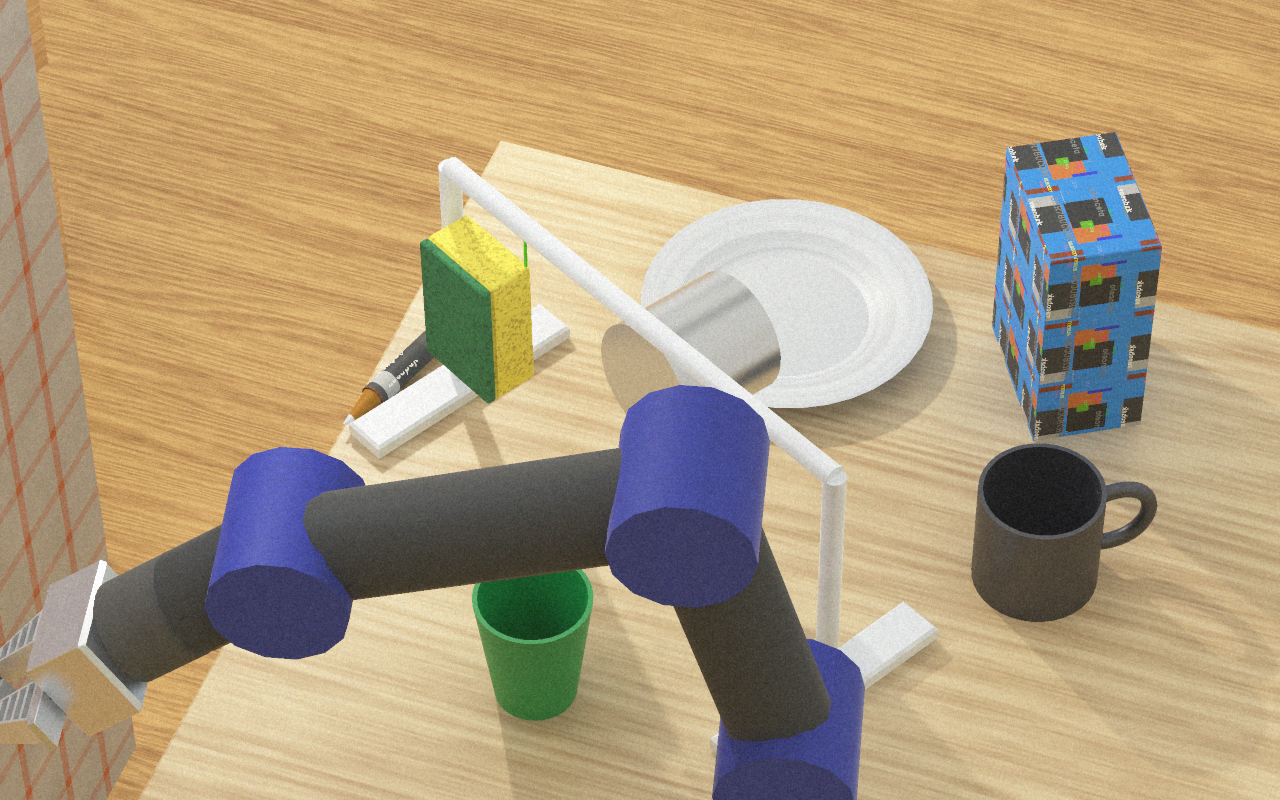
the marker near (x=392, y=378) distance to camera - 268 centimetres
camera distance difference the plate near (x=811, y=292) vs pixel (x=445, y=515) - 53 centimetres
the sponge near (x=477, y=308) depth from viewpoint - 254 centimetres
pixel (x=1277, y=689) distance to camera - 252 centimetres
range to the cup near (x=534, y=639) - 253 centimetres
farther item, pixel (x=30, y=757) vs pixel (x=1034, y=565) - pixel (x=30, y=757)
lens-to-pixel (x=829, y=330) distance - 272 centimetres
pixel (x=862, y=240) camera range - 277 centimetres
